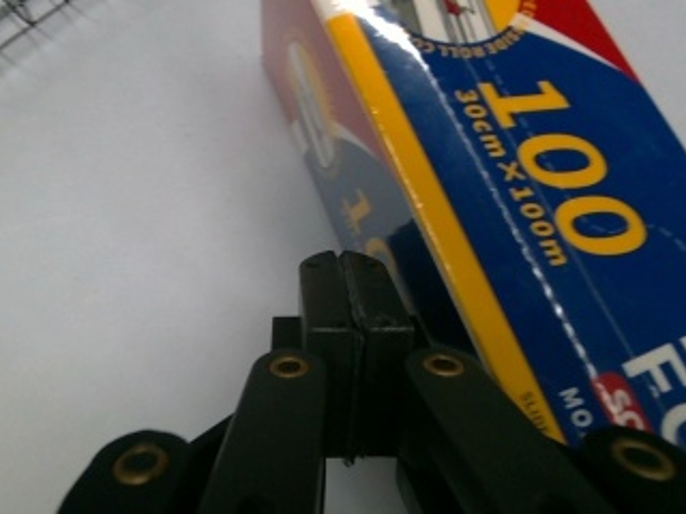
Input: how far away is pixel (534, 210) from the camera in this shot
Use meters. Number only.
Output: 0.088
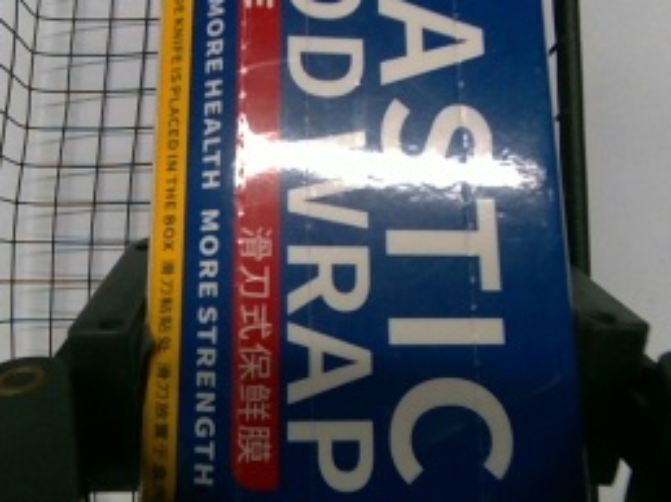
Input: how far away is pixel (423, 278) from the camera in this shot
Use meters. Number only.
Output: 0.074
